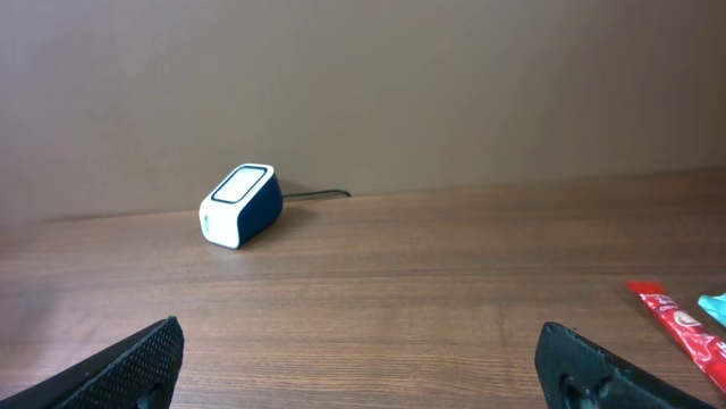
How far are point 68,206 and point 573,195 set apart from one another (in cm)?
93.6

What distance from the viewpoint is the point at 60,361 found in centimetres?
37.9

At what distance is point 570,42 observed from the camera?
49.8 cm

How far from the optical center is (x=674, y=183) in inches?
20.57

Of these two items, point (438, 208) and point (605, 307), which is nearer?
point (605, 307)

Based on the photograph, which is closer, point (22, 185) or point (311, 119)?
point (311, 119)

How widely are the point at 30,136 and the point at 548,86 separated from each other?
0.907 metres

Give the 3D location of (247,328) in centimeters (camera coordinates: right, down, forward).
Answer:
(-11.7, 13.1, 38.2)

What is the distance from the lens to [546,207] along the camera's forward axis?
513mm

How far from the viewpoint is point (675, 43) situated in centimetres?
48.3

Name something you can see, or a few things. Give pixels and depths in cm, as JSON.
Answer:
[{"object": "red stick", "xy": [678, 325], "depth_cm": 29.3}]

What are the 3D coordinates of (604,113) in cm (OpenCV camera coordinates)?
(35.7, -13.1, 53.3)

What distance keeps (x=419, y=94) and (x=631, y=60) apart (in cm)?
28.9

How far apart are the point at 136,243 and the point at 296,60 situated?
0.397 metres

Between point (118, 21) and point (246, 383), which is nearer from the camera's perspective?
point (246, 383)

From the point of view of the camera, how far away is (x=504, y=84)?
53.4cm

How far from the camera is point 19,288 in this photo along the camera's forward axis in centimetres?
53.1

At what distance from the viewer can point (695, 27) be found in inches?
18.61
